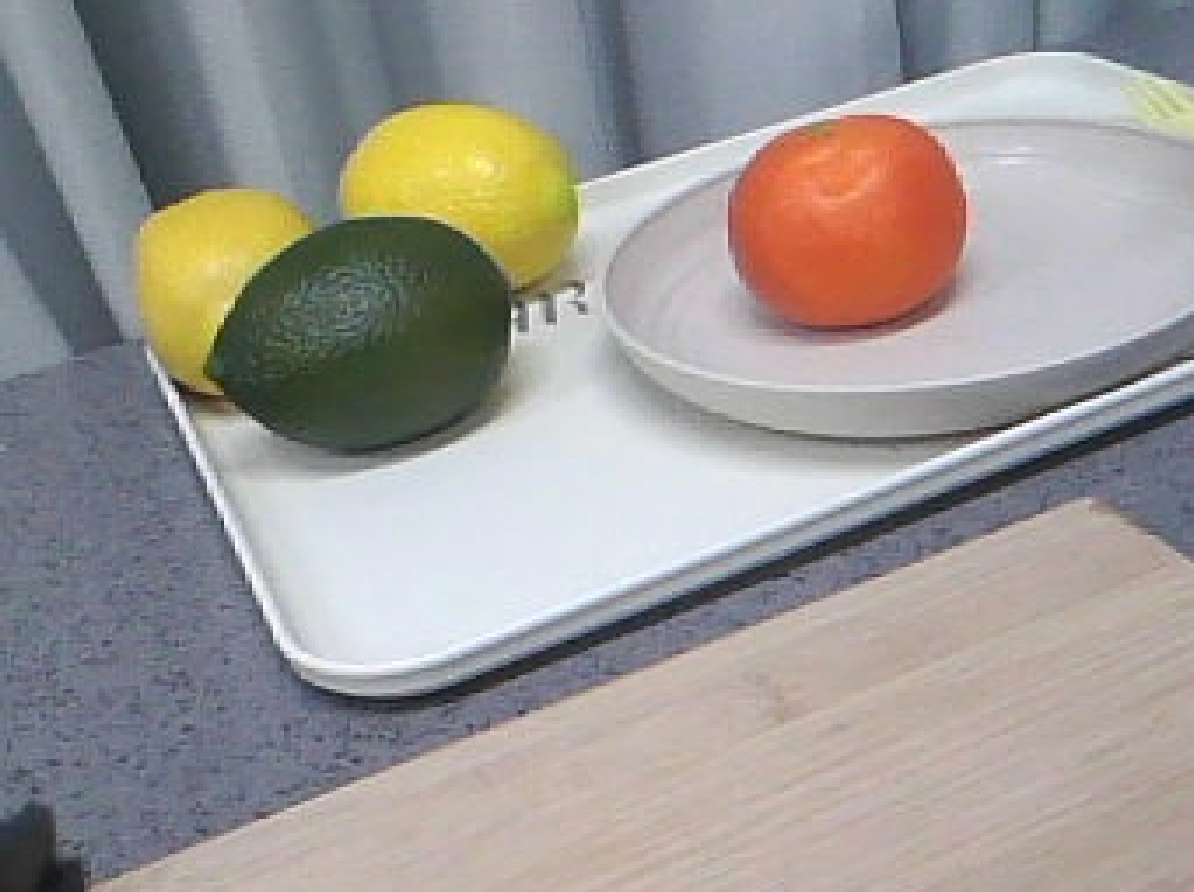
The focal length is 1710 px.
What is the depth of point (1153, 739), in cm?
32.3
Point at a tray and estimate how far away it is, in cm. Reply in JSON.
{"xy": [428, 564], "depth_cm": 44.4}
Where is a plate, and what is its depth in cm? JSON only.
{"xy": [1118, 239], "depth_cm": 54.6}
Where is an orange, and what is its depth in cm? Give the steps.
Location: (849, 215)
Edge pixels: (730, 222), (964, 222)
Size in the image = 964 - 730 = 234 px
Real size ~ 6.8 cm
Depth = focal length * real size / size in the image = 1710 * 6.8 / 234 = 49.7 cm
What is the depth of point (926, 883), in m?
0.301
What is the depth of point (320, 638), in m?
0.422
